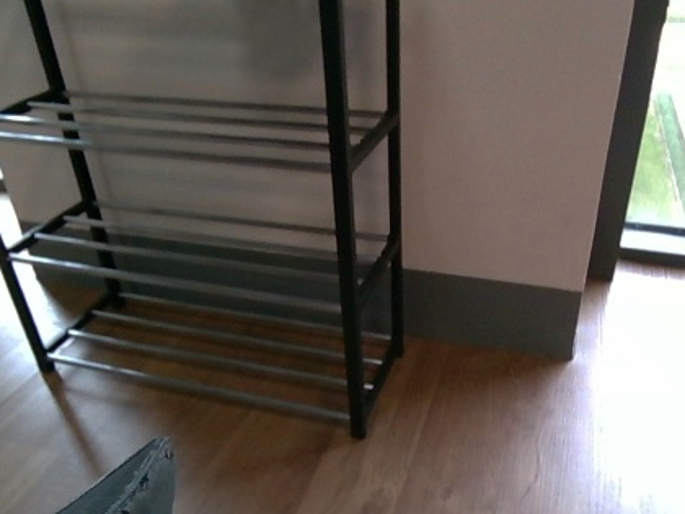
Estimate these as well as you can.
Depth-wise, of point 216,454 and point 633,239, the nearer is point 216,454.
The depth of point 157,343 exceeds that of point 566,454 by 0.26 m.
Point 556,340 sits 0.95 m from the camera.
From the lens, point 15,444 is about 0.84 m away.
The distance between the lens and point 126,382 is 0.94 m.
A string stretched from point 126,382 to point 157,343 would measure 0.10 m.
